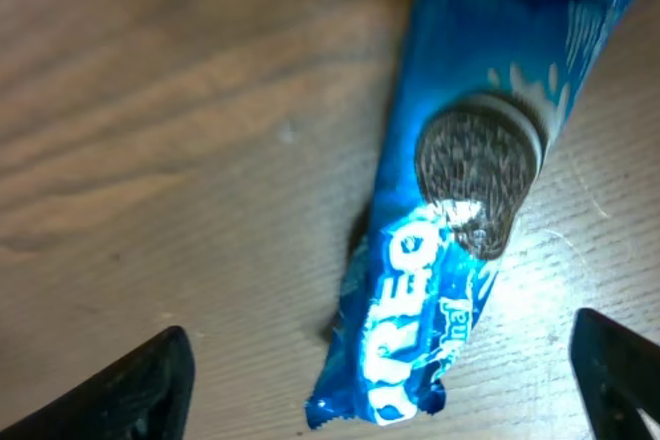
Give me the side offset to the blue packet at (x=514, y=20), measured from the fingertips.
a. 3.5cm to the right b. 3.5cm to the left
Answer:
a. 3.5cm to the right
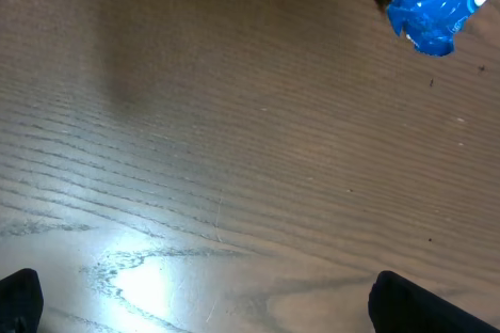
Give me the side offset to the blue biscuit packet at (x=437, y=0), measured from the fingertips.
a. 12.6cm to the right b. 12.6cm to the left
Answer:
a. 12.6cm to the right
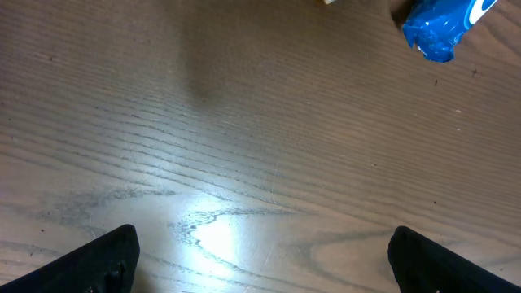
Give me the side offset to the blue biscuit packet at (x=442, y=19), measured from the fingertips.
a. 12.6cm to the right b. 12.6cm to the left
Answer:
a. 12.6cm to the right
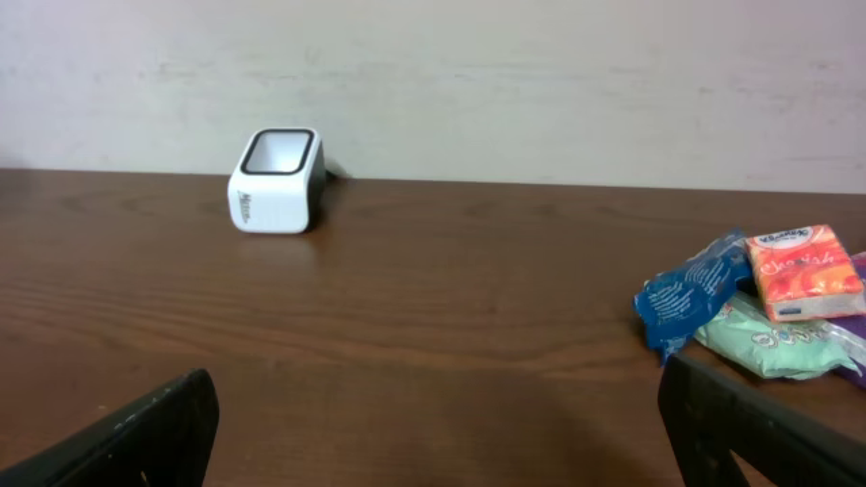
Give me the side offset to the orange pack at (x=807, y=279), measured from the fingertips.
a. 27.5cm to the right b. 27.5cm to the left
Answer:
a. 27.5cm to the right
